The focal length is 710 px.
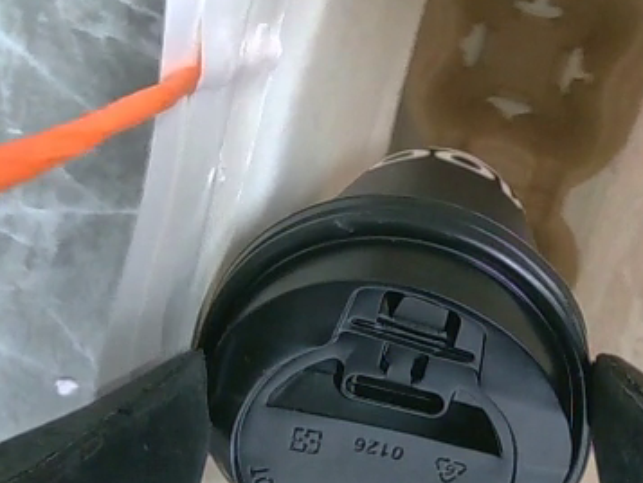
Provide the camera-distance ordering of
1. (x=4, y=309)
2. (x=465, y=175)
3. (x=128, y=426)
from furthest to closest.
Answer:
(x=4, y=309) > (x=465, y=175) > (x=128, y=426)

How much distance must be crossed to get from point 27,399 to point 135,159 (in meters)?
0.120

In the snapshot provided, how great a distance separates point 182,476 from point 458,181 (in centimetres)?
9.0

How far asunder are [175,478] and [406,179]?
0.082m

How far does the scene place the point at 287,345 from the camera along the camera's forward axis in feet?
0.446

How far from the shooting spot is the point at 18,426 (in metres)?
0.339

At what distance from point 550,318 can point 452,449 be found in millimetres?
32

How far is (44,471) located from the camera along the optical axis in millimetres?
89

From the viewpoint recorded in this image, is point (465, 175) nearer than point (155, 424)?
No

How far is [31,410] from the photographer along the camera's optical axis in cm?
33.9

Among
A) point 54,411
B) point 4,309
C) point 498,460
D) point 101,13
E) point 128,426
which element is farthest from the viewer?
point 54,411

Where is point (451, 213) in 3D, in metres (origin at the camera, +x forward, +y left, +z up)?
(0.136, -0.025, 0.005)

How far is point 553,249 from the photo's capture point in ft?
1.071

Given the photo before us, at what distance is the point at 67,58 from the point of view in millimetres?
290

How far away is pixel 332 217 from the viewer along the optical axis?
0.455 feet

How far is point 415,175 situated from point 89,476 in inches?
3.99

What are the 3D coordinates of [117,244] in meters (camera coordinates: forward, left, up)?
(0.327, 0.088, -0.002)

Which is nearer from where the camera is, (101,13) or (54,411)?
(101,13)

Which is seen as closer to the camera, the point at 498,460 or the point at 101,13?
the point at 498,460

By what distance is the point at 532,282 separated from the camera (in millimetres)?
132

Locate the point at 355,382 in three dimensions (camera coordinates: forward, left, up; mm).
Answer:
(136, -7, -27)

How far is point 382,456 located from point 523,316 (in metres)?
0.040

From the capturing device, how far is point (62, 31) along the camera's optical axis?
28.6 centimetres
